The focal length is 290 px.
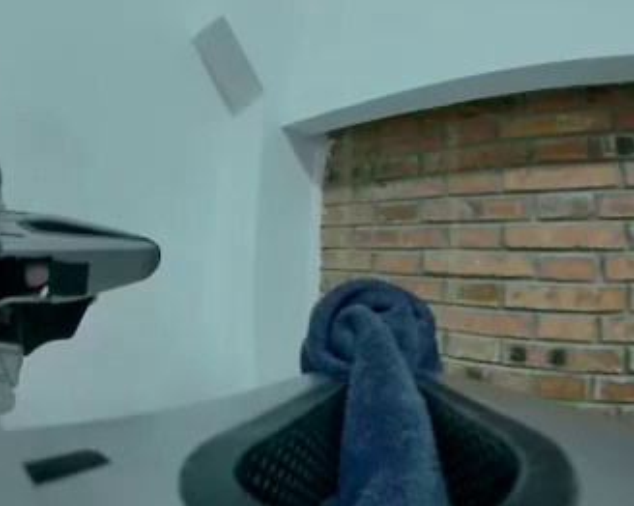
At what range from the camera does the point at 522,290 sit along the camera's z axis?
472 mm

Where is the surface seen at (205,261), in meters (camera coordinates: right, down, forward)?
(-0.285, 0.024, 0.752)

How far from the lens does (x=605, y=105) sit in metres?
0.35

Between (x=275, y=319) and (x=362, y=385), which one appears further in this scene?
(x=275, y=319)

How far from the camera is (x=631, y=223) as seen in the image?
1.097ft

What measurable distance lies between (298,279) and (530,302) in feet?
1.81

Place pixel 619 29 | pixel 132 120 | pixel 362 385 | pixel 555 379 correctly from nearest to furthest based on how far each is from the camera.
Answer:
1. pixel 362 385
2. pixel 619 29
3. pixel 555 379
4. pixel 132 120

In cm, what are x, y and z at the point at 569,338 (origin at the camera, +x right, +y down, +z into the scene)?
(45.8, 17.4, 40.9)

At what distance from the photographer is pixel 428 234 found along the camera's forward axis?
0.61m

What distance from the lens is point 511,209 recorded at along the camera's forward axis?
49.0 centimetres

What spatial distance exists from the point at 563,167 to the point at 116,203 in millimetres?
917

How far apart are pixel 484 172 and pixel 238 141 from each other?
60.9 cm

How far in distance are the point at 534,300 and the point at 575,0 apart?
564 mm

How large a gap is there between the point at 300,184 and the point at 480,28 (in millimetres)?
558

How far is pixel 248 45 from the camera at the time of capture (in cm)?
62.6

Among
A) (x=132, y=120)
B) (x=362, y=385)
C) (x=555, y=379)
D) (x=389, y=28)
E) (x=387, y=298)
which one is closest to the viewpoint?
(x=362, y=385)

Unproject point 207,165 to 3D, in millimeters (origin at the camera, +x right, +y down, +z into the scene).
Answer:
(-290, -223, 743)

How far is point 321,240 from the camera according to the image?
2.653 feet

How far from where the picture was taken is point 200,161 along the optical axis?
2.388ft

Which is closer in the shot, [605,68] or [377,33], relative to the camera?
[605,68]

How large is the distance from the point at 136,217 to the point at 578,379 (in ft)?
3.17

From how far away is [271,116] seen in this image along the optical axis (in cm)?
69.9

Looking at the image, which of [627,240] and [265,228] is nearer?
[627,240]
